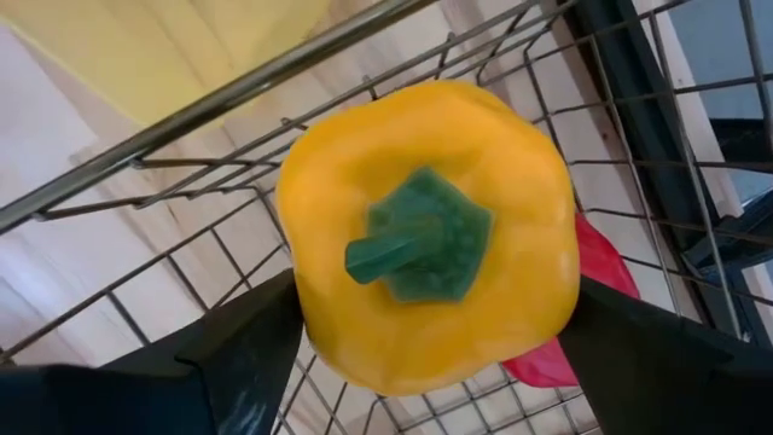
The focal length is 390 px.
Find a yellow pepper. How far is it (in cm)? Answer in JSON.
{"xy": [425, 187], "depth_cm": 8.0}
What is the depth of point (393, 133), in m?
0.081
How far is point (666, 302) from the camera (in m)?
0.231
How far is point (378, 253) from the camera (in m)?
0.075
